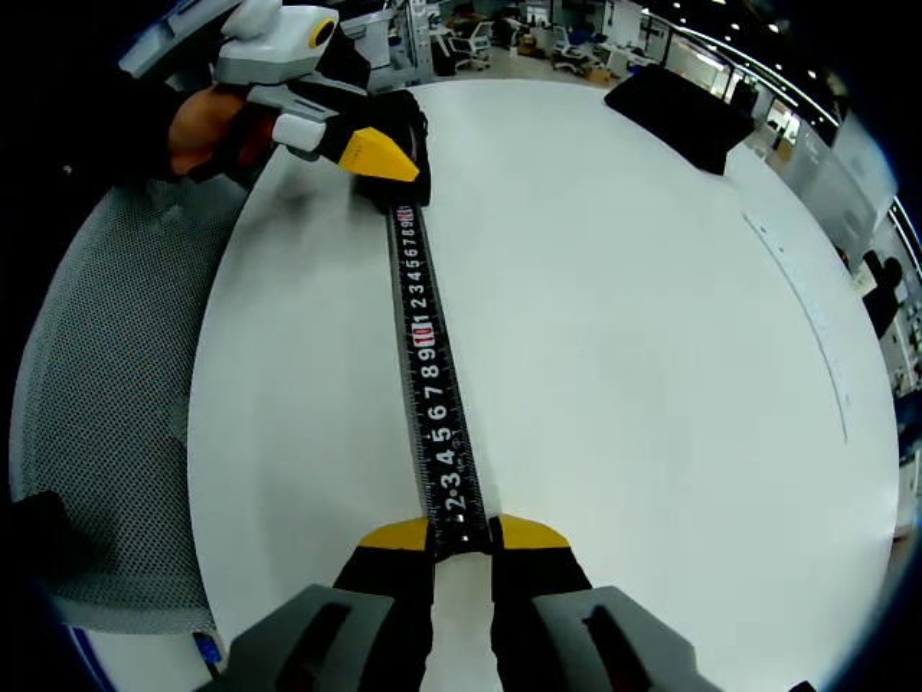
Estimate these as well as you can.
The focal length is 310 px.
How far should the jaws open to grab the tape measure at (x=447, y=472)? A rough figure will do.
Answer:
22 millimetres
So how far away from us is the tape measure at (x=447, y=472) in this picture? A rough figure will do.
Answer:
111 millimetres
